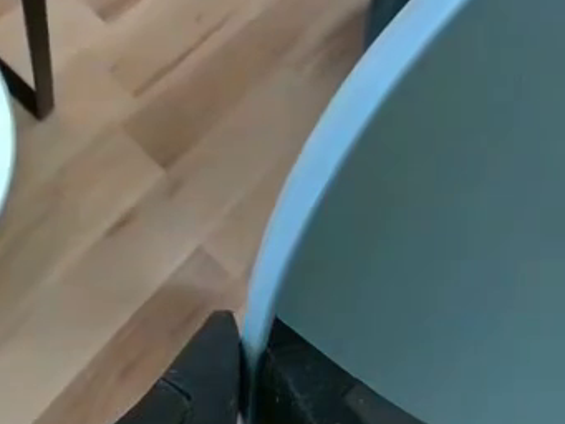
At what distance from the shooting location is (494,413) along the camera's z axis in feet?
0.516

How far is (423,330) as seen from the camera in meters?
0.130

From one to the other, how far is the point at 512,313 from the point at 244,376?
83 millimetres

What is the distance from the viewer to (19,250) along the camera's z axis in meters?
0.271

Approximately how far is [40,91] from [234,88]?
0.130 m

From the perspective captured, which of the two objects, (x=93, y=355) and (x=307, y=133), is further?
(x=307, y=133)

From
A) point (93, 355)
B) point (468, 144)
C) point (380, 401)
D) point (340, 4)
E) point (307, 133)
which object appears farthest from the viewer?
point (340, 4)

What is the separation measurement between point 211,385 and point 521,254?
0.290ft

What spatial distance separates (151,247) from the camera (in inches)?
11.89

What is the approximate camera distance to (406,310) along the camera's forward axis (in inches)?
4.87

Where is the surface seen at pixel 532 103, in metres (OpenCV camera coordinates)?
(0.045, -0.019, 0.106)

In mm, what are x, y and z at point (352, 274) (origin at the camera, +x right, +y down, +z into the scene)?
(13, 12, 109)

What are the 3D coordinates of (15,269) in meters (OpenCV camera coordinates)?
(-0.143, 0.030, 0.268)

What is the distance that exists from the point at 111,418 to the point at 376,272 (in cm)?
21.2

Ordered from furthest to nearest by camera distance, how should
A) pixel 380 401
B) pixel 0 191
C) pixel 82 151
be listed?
1. pixel 82 151
2. pixel 0 191
3. pixel 380 401

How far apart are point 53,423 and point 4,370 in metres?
0.037

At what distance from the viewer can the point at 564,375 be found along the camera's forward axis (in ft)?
0.533

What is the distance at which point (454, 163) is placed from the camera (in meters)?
0.107

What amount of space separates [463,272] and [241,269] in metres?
0.206

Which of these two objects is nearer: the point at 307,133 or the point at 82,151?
the point at 82,151

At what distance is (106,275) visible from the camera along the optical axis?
11.30 inches

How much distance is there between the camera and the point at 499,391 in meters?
0.155
